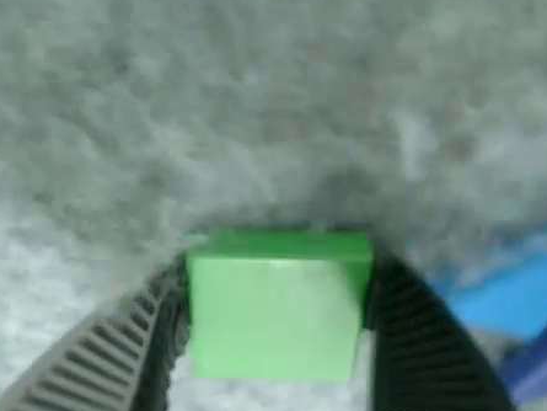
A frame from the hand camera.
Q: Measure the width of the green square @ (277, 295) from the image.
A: 33mm
